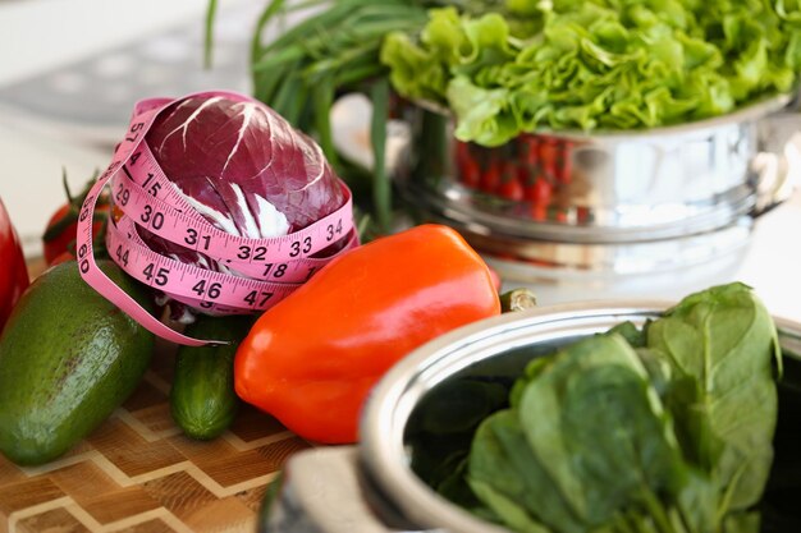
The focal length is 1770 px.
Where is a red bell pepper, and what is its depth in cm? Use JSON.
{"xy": [360, 327], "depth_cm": 81.5}
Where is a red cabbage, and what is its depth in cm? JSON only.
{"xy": [239, 171], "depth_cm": 84.7}
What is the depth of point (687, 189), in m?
1.09
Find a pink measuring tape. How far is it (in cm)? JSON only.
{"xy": [195, 234], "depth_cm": 85.0}
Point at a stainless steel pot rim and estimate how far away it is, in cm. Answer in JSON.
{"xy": [655, 132], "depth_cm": 105.4}
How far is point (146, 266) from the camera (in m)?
0.86
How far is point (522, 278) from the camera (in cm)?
110.1
